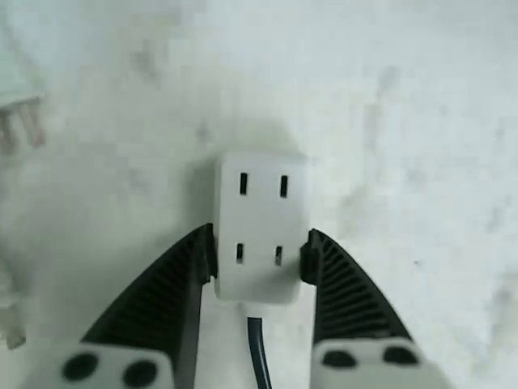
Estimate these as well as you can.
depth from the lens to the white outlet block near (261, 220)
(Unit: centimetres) Approx. 12.1 centimetres.
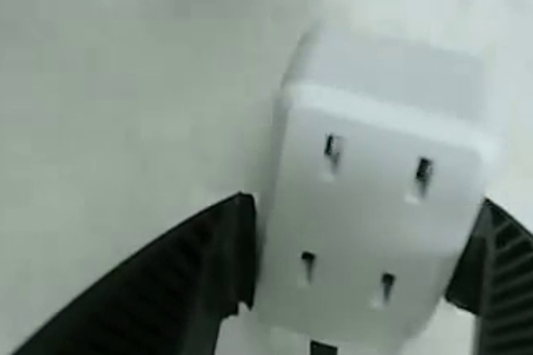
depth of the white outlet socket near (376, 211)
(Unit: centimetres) Approx. 11.8 centimetres.
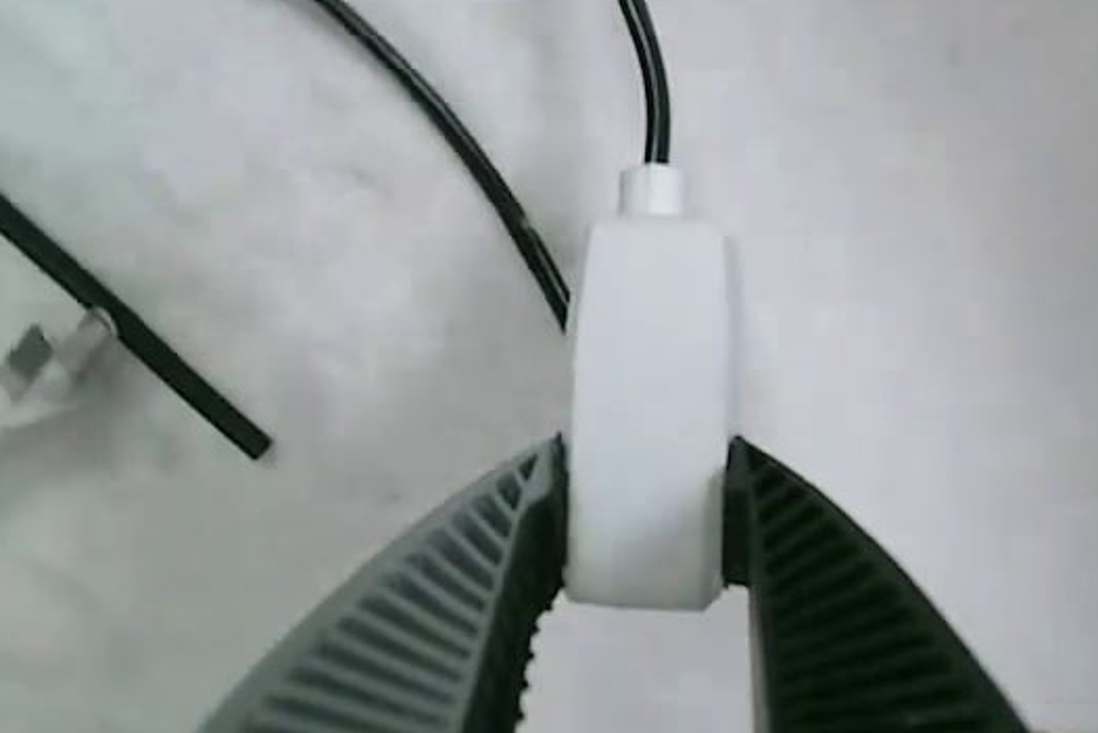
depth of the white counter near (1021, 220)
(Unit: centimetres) Approx. 16.3 centimetres.
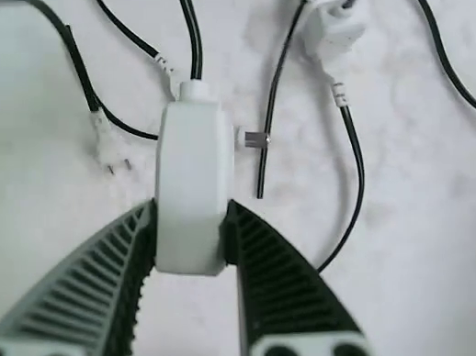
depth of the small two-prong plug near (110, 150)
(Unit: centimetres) Approx. 28.0 centimetres.
